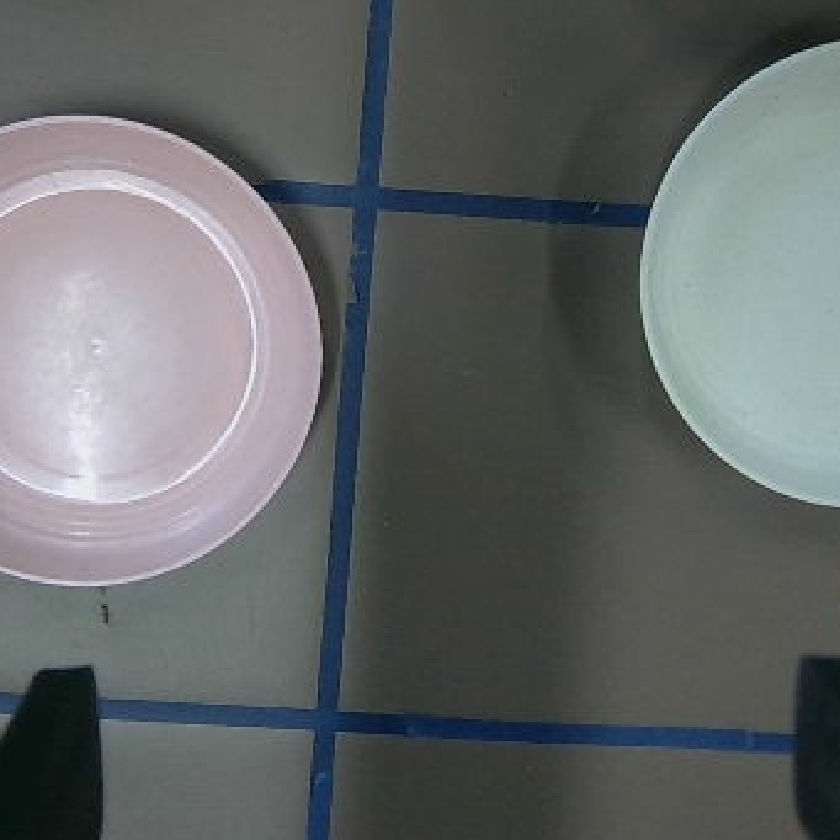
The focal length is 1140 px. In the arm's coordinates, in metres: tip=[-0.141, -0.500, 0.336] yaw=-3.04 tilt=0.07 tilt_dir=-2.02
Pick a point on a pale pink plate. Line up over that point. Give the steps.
Pale pink plate: pixel (84, 353)
Where the gripper would land: (358, 362)
Gap right in the picture: about -0.122 m
Gap up in the picture: about 0.007 m
Picture right, in the arm's axes = (cos(yaw), sin(yaw)) = (cos(-3.04), sin(-3.04)) = (-0.995, -0.101)
Picture up, in the arm's axes = (-sin(yaw), cos(yaw)) = (0.101, -0.995)
Move = gap right * picture right + gap up * picture up = -0.122 * (-0.995, -0.101) + 0.007 * (0.101, -0.995) = (0.122, 0.005) m
Target = tip + move = (-0.141, -0.500) + (0.122, 0.005) = (-0.019, -0.495) m
Distance to move = sqrt(0.122^2 + 0.005^2) = 0.122 m
Lined up already (within 0.02 m)? 0.122 >= 0.02, so no
